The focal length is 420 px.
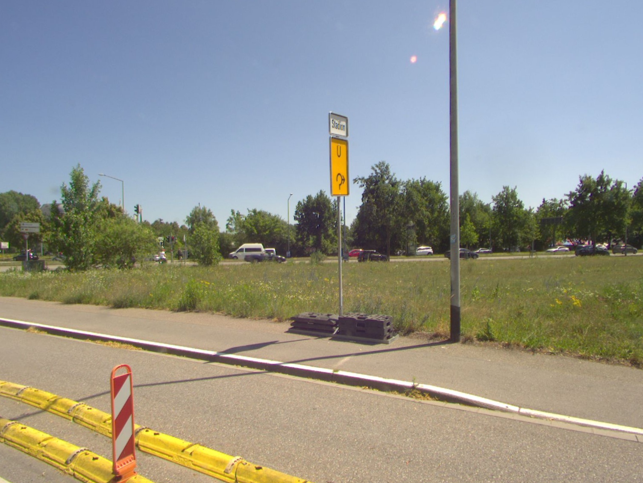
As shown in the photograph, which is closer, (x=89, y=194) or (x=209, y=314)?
(x=209, y=314)

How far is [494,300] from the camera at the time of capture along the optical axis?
35.8ft

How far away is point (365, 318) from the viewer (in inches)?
265

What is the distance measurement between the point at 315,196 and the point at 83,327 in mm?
62464

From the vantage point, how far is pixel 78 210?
959 inches

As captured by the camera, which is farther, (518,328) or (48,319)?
(48,319)

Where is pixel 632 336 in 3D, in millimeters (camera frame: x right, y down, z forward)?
(4636, 1371, 6316)

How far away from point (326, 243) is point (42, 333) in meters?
69.1

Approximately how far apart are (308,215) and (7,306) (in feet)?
202

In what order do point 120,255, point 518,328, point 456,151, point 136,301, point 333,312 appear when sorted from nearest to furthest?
point 456,151
point 518,328
point 333,312
point 136,301
point 120,255

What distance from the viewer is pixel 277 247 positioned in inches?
2931

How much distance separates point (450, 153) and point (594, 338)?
10.8 feet

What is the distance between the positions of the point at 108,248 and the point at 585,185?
182 ft

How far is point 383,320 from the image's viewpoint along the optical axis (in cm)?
656

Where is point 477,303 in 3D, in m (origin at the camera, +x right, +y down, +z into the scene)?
(3.79, 1.44, 10.24)

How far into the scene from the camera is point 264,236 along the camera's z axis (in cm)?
6799

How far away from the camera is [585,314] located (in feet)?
27.9

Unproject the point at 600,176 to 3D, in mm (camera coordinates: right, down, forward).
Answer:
(34879, -7808, 53281)

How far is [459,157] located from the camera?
6.38m

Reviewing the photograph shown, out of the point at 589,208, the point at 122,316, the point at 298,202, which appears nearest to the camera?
the point at 122,316

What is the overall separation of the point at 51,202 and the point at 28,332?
60.7 ft

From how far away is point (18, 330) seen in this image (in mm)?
8345

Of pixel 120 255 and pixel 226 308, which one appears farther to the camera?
pixel 120 255
